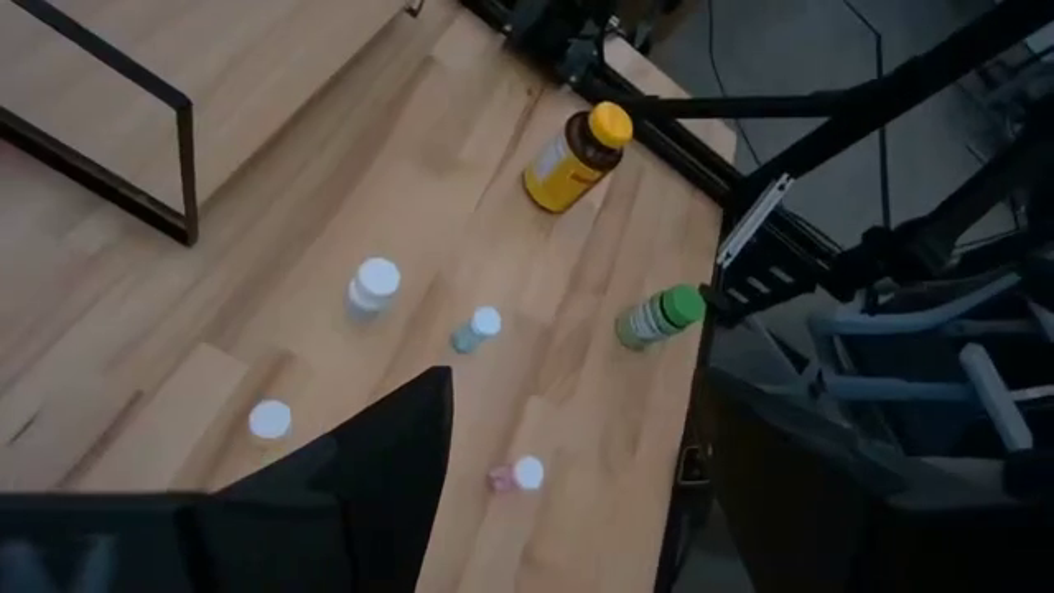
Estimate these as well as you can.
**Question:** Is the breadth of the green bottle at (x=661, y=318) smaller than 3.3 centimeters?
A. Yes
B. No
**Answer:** B

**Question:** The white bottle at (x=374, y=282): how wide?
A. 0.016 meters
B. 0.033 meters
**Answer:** B

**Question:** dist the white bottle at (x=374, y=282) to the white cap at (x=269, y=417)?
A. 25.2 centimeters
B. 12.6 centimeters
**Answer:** B

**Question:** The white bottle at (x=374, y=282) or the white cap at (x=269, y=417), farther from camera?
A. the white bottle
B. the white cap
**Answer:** A

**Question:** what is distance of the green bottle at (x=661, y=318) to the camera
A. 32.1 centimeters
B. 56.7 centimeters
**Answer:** B

